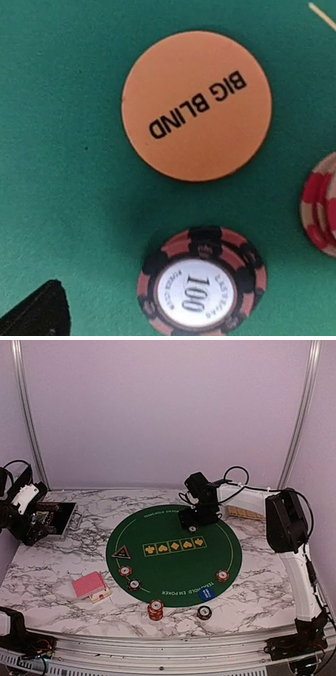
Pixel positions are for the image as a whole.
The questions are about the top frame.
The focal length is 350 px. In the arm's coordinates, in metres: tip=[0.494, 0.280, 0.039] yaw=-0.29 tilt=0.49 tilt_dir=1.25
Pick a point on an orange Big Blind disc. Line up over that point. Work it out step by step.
Orange Big Blind disc: at (196, 106)
Where the gripper would land: (216, 284)
Gap right in the picture ≈ -0.005 m
Gap up in the picture ≈ 0.060 m
Picture right, in the arm's axes = (cos(yaw), sin(yaw)) = (cos(-0.29), sin(-0.29)) = (0.958, -0.286)
Picture up, in the arm's axes = (-sin(yaw), cos(yaw)) = (0.286, 0.958)
Move = gap right × picture right + gap up × picture up = -0.005 × (0.958, -0.286) + 0.060 × (0.286, 0.958) = (0.012, 0.059) m
Target = tip + move = (0.494, 0.280) + (0.012, 0.059) = (0.506, 0.339) m
Length of the move = √(0.012² + 0.059²) = 0.060 m
Lined up already (within 0.02 m)? 0.060 ≥ 0.02, so no
